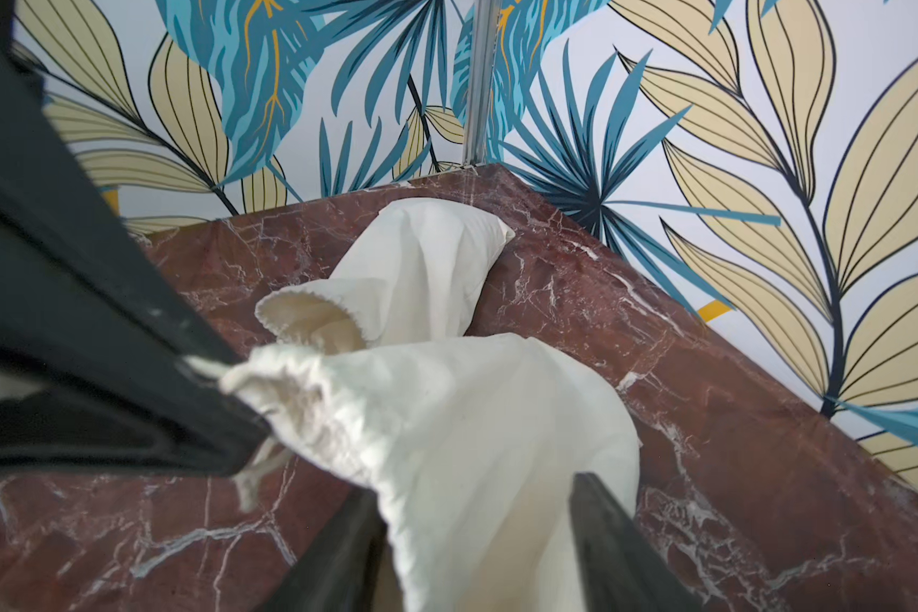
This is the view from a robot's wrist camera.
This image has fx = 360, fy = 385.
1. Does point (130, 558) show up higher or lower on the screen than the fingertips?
lower
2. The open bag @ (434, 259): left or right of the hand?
left
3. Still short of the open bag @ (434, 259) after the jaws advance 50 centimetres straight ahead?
no
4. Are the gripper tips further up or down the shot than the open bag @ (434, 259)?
down
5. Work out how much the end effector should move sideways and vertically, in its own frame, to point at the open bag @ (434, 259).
left by 4.7 centimetres, down by 5.2 centimetres
